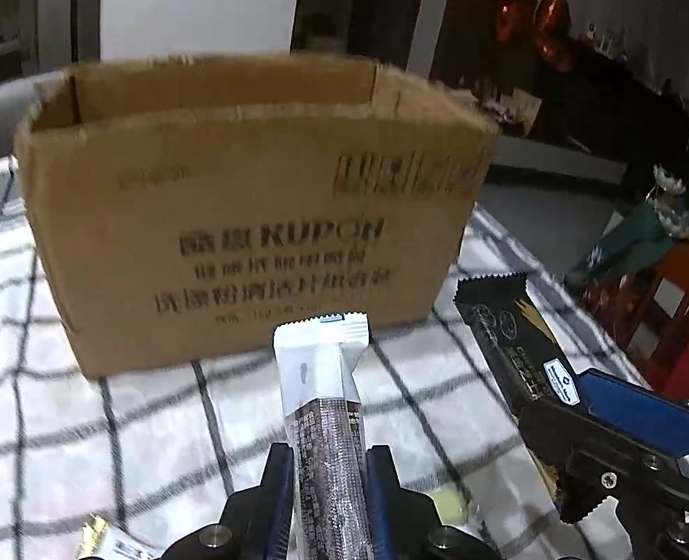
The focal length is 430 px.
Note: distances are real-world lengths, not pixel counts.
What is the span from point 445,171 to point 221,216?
0.11m

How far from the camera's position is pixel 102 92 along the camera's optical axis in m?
0.23

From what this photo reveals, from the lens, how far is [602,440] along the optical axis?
96mm

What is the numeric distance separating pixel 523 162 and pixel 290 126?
2649 millimetres

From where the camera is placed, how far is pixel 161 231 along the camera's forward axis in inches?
6.82

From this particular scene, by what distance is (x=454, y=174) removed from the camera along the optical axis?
0.22 meters

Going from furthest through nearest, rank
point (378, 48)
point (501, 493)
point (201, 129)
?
1. point (378, 48)
2. point (501, 493)
3. point (201, 129)

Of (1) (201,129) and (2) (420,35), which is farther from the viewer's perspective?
(2) (420,35)

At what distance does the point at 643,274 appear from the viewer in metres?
0.46

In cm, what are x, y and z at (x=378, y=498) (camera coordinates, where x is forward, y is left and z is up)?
(8.8, -0.8, -5.0)

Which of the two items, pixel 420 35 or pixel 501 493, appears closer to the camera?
pixel 501 493

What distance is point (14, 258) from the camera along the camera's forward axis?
0.29m

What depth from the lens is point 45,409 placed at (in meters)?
0.19

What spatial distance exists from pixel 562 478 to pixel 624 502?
29 mm

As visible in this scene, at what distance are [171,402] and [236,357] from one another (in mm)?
50

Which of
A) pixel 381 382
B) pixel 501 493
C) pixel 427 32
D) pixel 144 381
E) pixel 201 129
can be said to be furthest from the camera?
pixel 427 32

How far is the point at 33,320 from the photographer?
241mm

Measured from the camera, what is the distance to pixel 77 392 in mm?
206

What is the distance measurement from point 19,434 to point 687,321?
2.342 ft

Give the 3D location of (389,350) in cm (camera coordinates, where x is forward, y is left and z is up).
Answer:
(27.6, -3.0, -4.6)

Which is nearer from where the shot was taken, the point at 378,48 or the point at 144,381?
the point at 144,381

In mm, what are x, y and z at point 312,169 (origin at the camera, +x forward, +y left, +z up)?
(184, 14, 49)

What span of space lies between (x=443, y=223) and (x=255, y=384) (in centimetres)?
14.2
